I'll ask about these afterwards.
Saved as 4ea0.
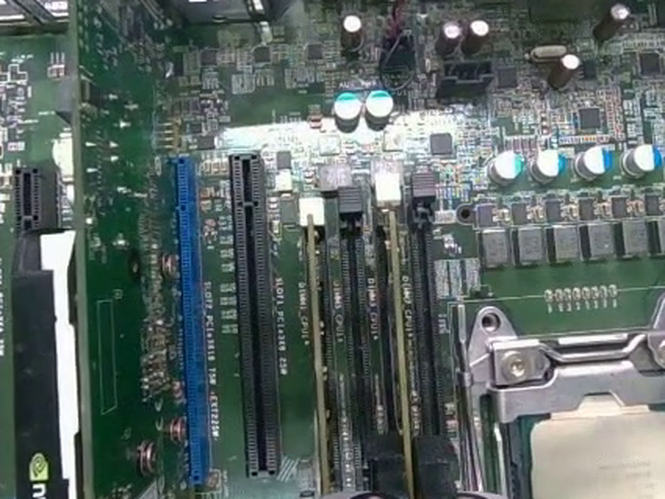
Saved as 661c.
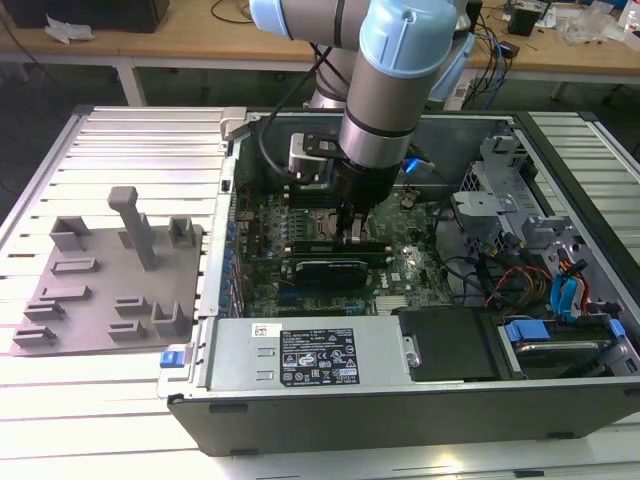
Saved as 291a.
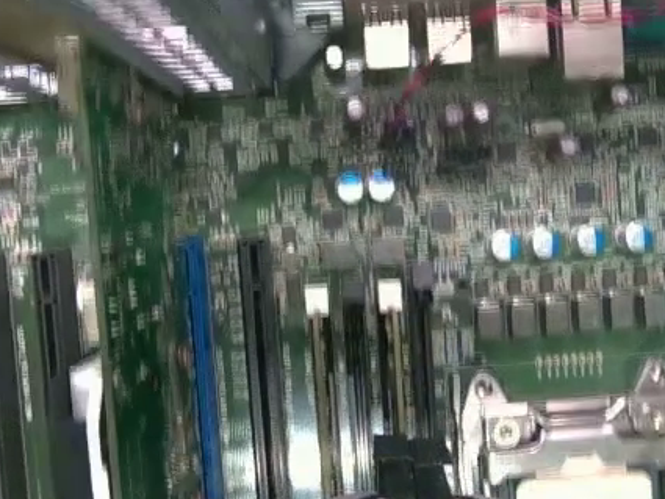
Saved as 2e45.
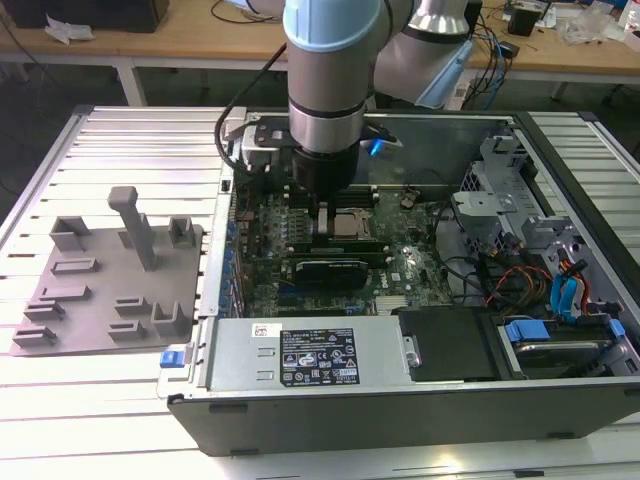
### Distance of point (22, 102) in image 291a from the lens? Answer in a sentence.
The depth is 0.185 m.

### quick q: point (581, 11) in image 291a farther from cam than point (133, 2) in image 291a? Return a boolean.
True

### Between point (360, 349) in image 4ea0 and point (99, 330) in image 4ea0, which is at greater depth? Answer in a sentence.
Point (360, 349) in image 4ea0 is further away.

